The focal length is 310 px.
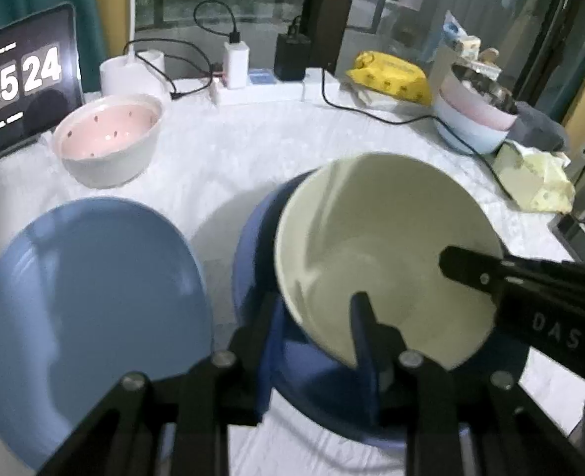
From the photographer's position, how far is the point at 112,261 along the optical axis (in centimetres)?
19.5

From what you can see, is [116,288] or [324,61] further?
[324,61]

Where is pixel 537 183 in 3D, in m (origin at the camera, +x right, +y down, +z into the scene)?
(0.295, -0.064, 0.276)

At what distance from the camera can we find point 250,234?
14.5 centimetres

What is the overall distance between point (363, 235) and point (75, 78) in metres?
0.405

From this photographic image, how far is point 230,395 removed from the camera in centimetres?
7.3

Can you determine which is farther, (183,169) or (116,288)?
(183,169)

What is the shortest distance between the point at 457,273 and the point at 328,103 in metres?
0.322

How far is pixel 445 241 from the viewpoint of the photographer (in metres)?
0.168

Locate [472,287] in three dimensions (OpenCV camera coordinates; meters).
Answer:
(0.093, 0.027, 0.137)

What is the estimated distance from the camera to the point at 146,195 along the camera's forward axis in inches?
10.34

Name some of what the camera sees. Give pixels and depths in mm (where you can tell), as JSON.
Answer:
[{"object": "pink-lined bowl", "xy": [111, 144], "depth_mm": 291}, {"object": "light blue plate", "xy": [84, 323], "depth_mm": 170}, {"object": "tablet clock", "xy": [5, 90]}]

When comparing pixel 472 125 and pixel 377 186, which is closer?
pixel 377 186

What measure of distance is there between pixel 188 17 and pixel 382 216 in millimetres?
530

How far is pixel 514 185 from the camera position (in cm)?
31.3

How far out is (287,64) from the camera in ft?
1.235

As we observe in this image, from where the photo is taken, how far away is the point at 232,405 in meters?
0.070

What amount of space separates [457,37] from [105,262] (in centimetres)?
57.3
